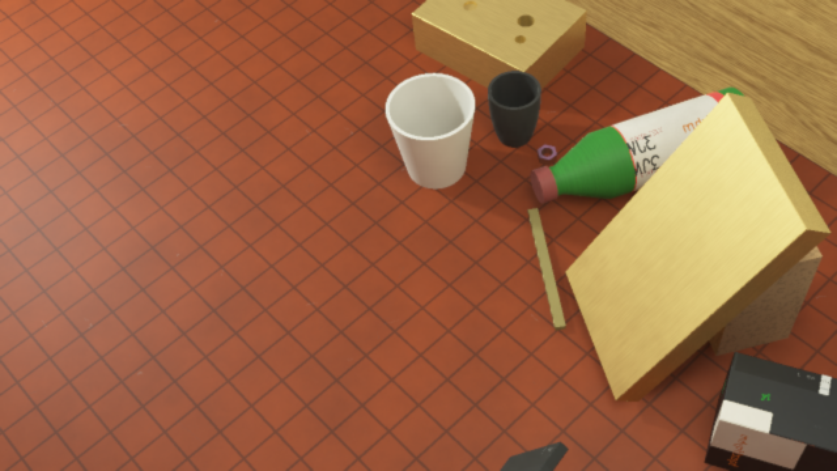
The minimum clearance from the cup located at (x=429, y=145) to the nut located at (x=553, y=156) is 2.5 in.
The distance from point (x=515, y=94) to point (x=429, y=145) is 4.9 in.
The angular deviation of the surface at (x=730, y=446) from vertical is 0°.
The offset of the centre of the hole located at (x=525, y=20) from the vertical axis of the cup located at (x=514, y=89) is 4.0 in.
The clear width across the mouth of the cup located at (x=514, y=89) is 1.7 in.
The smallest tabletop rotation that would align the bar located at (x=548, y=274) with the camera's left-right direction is 83°.
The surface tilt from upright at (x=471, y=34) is 89°.
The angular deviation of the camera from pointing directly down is 36°.
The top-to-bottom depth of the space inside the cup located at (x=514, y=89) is 2.3 in.
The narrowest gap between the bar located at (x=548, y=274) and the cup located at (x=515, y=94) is 2.9 in.
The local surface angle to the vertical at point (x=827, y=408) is 90°.
